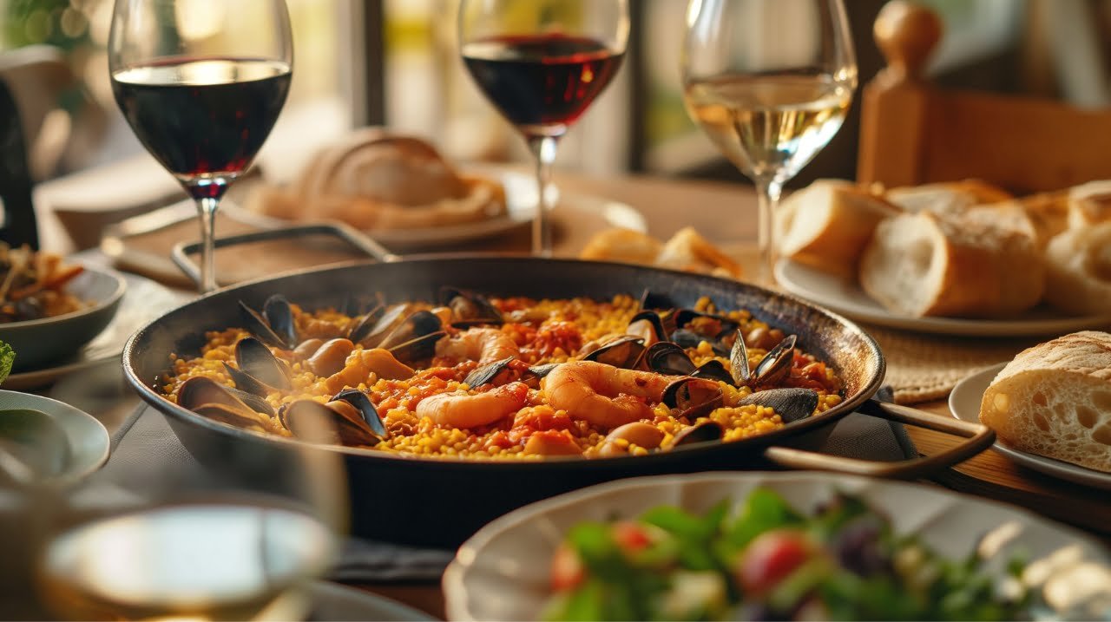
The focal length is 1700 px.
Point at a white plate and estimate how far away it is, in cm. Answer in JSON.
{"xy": [492, 225], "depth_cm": 109.6}
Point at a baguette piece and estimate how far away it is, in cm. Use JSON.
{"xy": [951, 266], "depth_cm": 89.1}
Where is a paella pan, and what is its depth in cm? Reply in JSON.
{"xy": [524, 376], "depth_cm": 75.1}
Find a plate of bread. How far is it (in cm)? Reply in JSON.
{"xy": [408, 194], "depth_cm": 113.9}
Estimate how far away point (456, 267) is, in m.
0.890
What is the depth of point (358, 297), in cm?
86.5
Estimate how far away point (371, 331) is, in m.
0.810
